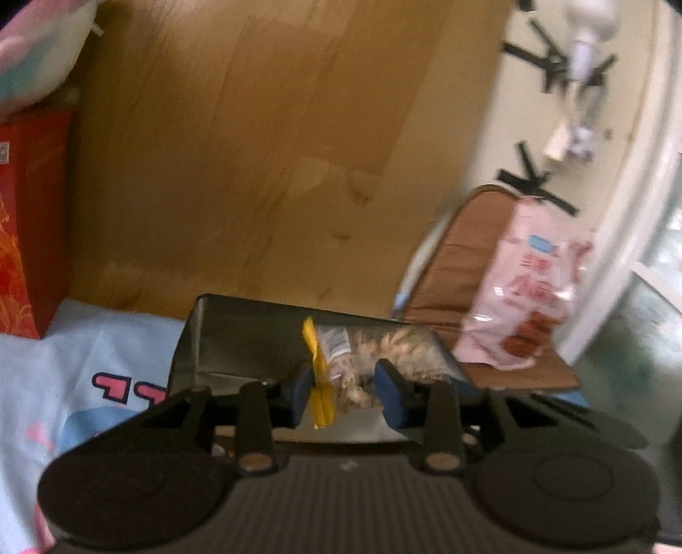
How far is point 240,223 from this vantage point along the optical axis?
296 millimetres

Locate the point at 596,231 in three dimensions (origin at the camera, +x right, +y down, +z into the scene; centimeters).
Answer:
(48.3, -12.0, 47.2)

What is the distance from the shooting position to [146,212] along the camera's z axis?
25.5cm

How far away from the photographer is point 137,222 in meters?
0.257

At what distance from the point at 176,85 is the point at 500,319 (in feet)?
1.392

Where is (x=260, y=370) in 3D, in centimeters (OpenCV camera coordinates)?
(-5.0, 4.4, 17.2)

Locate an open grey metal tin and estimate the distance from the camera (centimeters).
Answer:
[239,341], 18.6 centimeters

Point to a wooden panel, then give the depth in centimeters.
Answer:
(255, 149), 25.6 centimeters

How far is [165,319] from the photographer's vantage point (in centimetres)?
27.6

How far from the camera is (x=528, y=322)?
354mm

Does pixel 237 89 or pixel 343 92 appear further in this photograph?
pixel 343 92

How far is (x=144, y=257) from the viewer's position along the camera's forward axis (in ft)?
0.908

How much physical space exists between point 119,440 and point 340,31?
30.7 centimetres

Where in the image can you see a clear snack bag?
(350, 366)

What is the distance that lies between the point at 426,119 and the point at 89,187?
0.338 m

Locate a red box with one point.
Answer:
(30,222)

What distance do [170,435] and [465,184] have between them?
374 mm

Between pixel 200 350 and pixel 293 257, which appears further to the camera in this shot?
pixel 293 257

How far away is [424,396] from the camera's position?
96 mm

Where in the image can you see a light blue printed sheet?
(85,362)

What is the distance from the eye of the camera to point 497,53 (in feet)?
0.804
